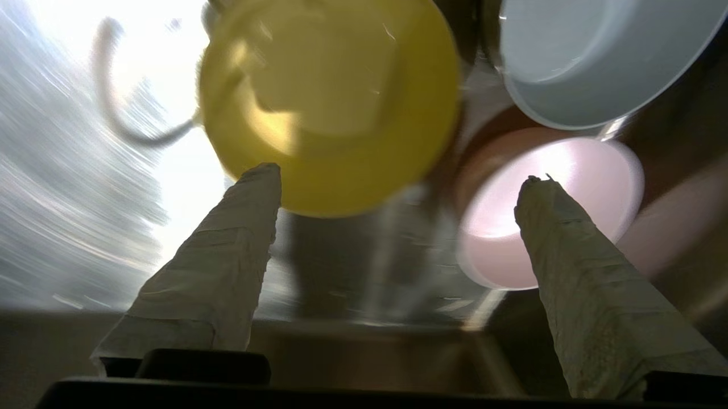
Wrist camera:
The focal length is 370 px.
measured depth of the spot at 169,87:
7.1 inches
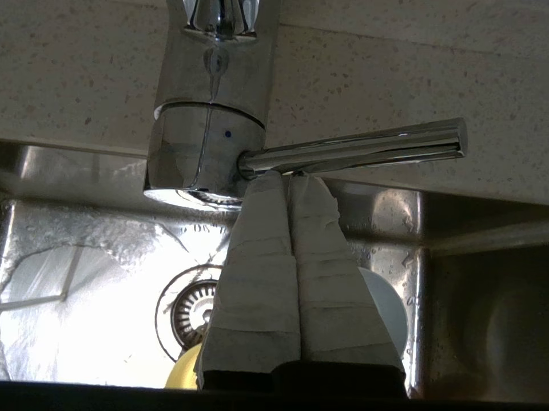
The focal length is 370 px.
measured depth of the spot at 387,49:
8.8 inches
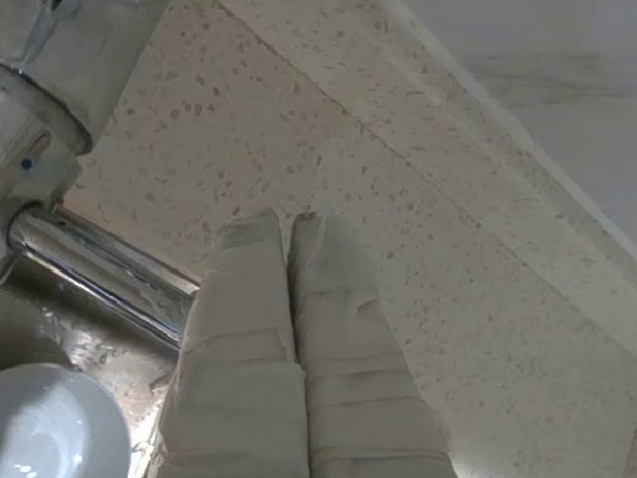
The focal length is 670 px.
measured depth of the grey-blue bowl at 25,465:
14.3 inches
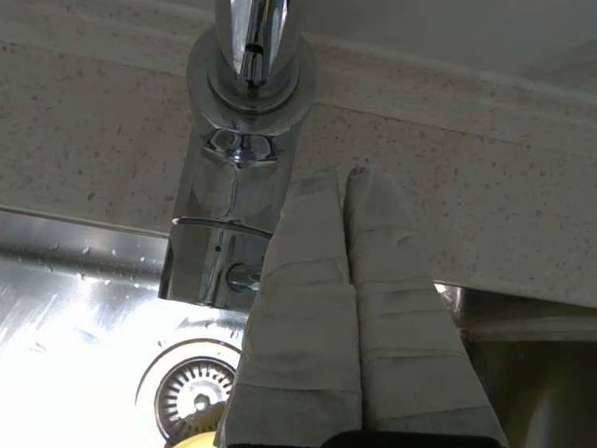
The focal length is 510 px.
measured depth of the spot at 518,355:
15.9 inches
